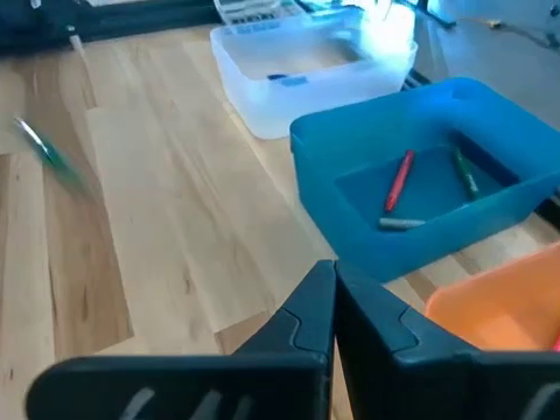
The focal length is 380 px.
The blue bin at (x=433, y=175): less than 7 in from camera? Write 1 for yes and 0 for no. 0
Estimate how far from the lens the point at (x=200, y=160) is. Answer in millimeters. About 354 mm
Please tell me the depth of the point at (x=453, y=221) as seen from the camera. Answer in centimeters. About 22.4 cm
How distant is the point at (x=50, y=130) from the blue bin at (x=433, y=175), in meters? About 0.372 m
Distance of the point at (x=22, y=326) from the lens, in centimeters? About 24.3 cm
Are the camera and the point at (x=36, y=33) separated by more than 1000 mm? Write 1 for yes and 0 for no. 0
